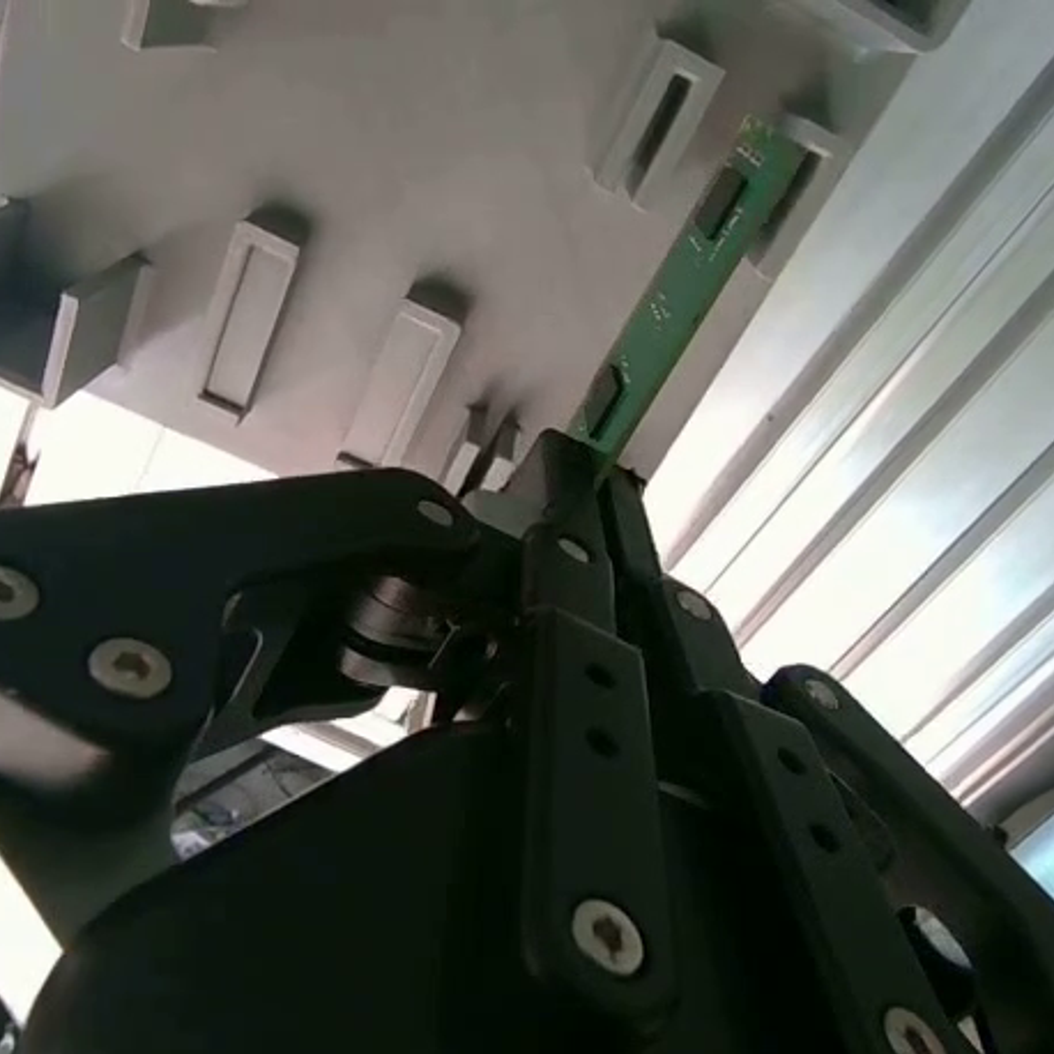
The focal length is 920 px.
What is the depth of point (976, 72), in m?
0.228
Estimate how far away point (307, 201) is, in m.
0.245
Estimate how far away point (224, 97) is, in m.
0.232
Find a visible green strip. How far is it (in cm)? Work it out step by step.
Location: (737, 205)
Endpoints: (596, 446), (778, 134)
Span in the image = sqrt((778 - 596)^2 + (446 - 134)^2) = 361 px
True span: about 6.1 cm
Depth = focal length * true span / span in the image = 920 * 6.1 / 361 = 15.5 cm
